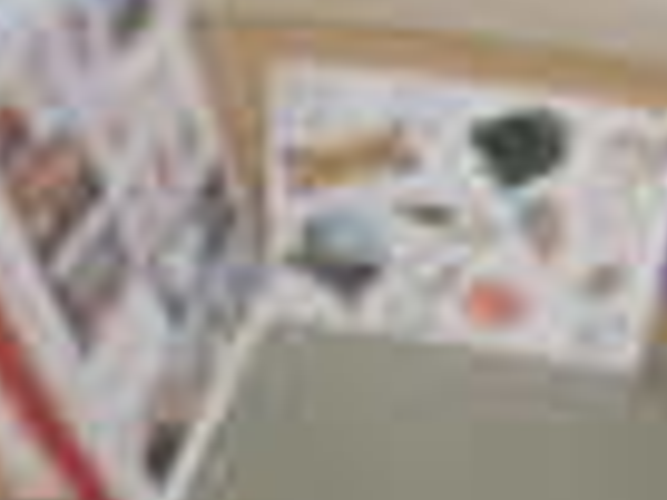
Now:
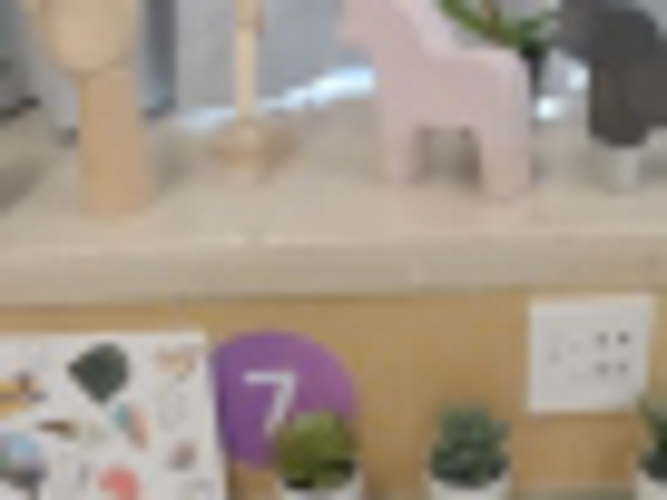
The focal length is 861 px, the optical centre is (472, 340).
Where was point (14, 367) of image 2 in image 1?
[379, 119]
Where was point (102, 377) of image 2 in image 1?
[520, 155]
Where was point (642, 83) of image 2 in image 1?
out of view
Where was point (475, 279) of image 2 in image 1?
out of view
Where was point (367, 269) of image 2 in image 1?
out of view
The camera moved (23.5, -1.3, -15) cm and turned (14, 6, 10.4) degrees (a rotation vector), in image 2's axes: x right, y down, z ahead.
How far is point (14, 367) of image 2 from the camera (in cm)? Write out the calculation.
Match in image 1: (379, 119)
Lens distortion: too large to triangulate
Depth ≈ 56.6 cm
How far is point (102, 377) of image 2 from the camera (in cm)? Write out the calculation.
Match in image 1: (520, 155)
Lens distortion: too large to triangulate
Depth ≈ 57.4 cm
